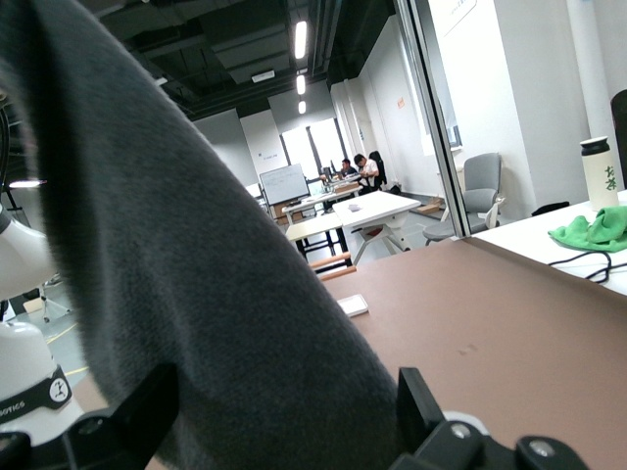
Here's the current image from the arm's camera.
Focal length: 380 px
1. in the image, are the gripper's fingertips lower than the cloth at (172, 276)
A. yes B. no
A
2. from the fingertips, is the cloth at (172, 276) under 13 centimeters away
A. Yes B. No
A
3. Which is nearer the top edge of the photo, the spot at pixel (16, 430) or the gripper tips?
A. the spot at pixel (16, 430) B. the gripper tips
B
